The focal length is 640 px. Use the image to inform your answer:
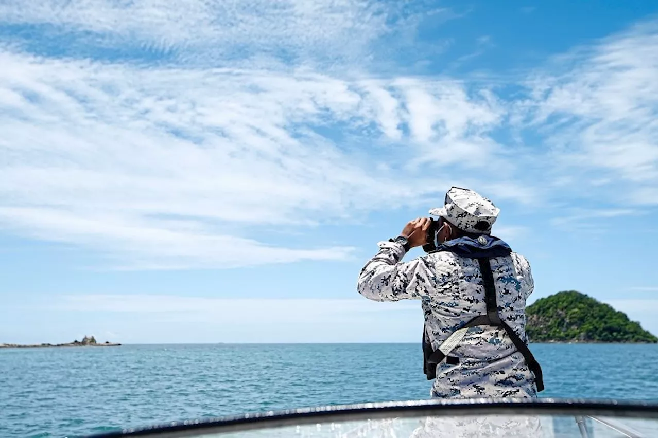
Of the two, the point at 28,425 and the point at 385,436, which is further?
the point at 28,425

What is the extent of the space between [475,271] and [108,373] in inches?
1832

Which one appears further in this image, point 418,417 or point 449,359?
point 449,359

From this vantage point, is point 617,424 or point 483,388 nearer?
point 617,424

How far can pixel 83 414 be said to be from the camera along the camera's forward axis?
1923 centimetres

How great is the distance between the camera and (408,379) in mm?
31391

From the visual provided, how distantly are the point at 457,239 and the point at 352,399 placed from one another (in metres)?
18.2

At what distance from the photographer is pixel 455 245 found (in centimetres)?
297

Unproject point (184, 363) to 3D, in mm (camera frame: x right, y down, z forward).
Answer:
(-14024, 13975, 61500)

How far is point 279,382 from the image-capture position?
3070cm

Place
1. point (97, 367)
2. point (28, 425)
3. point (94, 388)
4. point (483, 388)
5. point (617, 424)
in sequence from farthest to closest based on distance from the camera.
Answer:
point (97, 367) > point (94, 388) > point (28, 425) > point (483, 388) > point (617, 424)

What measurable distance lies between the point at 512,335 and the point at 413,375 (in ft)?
109

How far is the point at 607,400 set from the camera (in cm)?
154

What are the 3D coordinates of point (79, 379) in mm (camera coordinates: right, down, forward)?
(-15039, 9680, 38375)

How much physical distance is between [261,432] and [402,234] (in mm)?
2032

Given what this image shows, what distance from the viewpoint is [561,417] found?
5.16ft

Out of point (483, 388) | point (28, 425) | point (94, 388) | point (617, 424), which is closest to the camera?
point (617, 424)

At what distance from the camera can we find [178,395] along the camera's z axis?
81.1 ft

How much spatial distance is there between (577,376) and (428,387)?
24430 millimetres

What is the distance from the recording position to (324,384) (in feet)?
94.5

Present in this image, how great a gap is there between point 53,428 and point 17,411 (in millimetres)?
5551

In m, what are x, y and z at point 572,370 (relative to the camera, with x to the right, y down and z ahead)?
(20.05, 12.50, 52.56)

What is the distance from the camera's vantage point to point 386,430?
1.67 m
